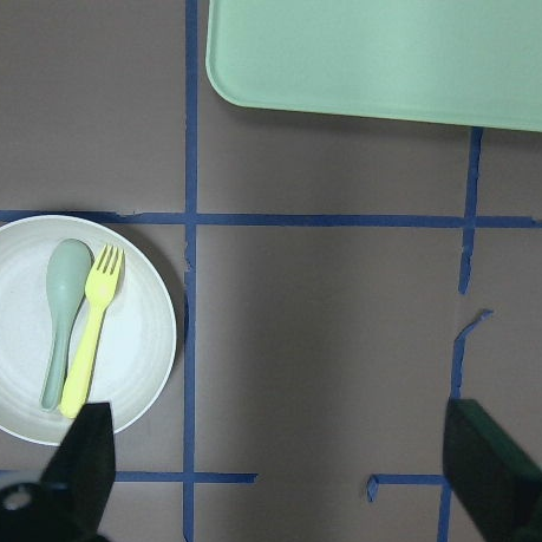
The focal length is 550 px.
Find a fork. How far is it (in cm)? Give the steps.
Pixel: (100, 286)
Edges: (66, 415), (111, 245)
Apparent span = √((111 − 66)² + (415 − 245)²) = 176 px
Physical span ≈ 15.6 cm
Depth = focal length × physical span ÷ apparent span = 550 × 15.6 ÷ 176 = 48.8 cm
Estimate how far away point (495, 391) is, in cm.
49.8
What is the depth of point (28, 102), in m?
0.456
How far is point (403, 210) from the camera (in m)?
0.473
